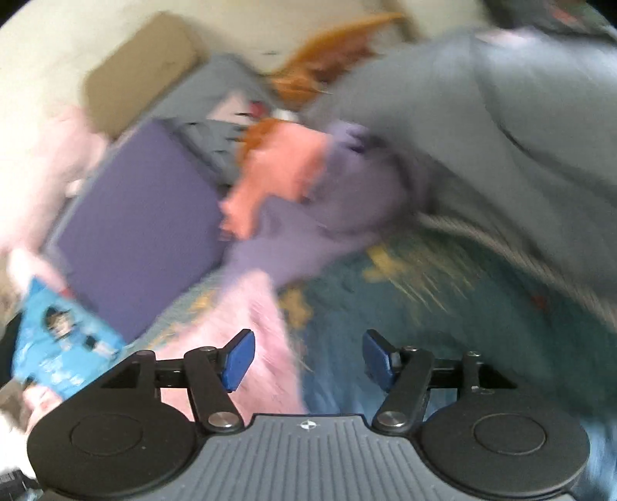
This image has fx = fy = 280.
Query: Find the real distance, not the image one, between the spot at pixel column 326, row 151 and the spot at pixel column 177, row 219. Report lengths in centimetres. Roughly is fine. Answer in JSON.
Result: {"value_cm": 45}
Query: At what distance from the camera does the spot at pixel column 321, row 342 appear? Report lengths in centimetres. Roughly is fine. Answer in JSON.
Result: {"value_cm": 28}
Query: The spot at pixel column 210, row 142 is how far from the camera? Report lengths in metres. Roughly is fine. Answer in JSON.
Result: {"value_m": 0.62}
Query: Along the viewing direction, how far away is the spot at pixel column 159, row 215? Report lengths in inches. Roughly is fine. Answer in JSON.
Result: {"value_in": 24}
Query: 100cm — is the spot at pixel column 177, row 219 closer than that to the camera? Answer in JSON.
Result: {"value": true}
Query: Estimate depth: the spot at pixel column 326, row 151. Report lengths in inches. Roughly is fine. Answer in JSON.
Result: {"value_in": 12}
